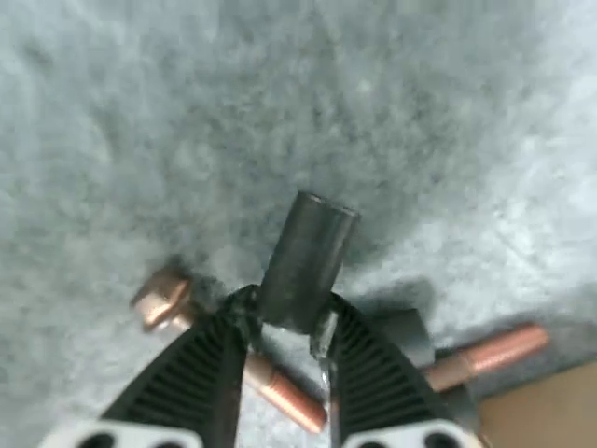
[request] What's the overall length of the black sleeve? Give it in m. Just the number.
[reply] 0.036
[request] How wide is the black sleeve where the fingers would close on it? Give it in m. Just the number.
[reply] 0.018
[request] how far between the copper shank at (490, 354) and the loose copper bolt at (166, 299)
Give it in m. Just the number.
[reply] 0.103
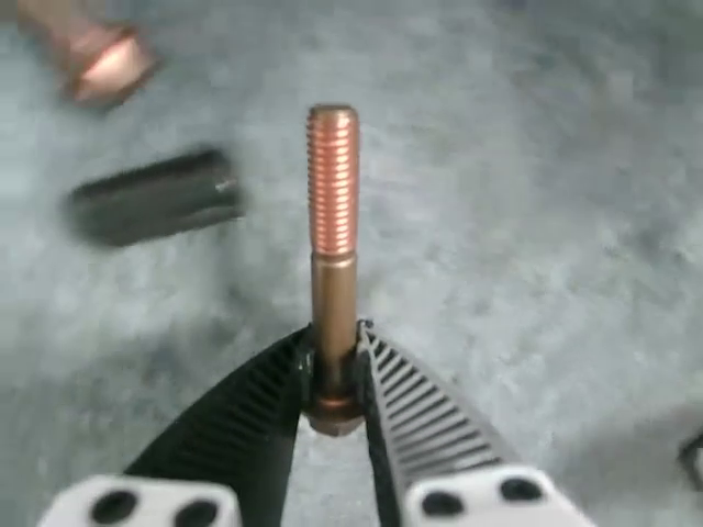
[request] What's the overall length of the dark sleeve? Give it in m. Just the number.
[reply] 0.045
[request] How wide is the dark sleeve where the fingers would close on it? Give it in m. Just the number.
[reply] 0.019
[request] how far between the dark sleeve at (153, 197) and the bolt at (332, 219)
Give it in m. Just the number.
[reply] 0.052
